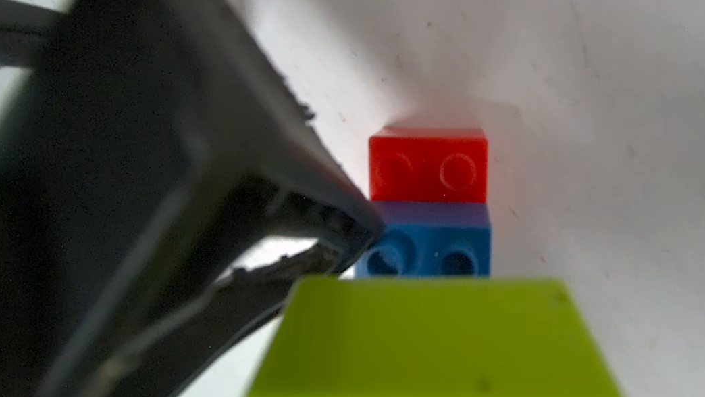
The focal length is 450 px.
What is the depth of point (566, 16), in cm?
12.6
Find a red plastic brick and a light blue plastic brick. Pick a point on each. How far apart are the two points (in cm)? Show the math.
Red plastic brick: pixel (425, 163), depth ≈ 12.1 cm
Light blue plastic brick: pixel (433, 242), depth ≈ 10.5 cm
Difference in the image plane ≈ 1.7 cm
Depth difference = 12.1 - 10.5 = 1.6 cm
Total distance = √(difference in the image plane² + depth difference²) = √(1.7² + 1.6²) = 2.3 cm
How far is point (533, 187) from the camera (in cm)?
13.5
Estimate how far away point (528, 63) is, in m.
0.13
